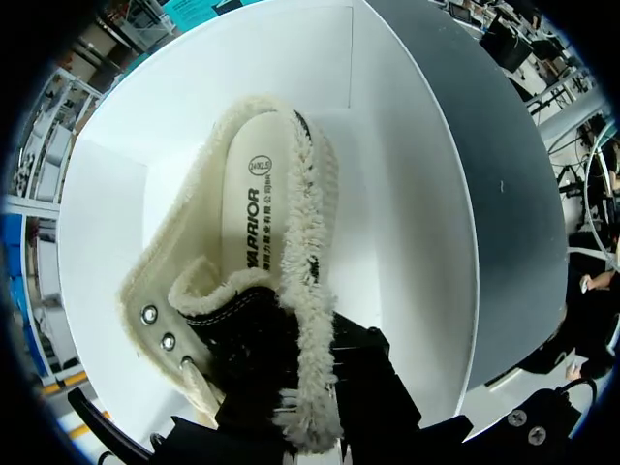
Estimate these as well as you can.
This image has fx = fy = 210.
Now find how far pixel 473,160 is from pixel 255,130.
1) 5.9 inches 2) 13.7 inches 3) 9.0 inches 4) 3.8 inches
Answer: 3) 9.0 inches
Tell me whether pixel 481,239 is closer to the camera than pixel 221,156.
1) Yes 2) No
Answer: 2) No
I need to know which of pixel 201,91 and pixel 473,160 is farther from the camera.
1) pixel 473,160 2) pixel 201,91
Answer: 1) pixel 473,160
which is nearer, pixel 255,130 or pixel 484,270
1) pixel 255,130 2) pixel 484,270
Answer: 1) pixel 255,130
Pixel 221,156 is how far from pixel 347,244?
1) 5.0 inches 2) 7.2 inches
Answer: 1) 5.0 inches
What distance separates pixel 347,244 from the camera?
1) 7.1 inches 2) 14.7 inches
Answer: 1) 7.1 inches
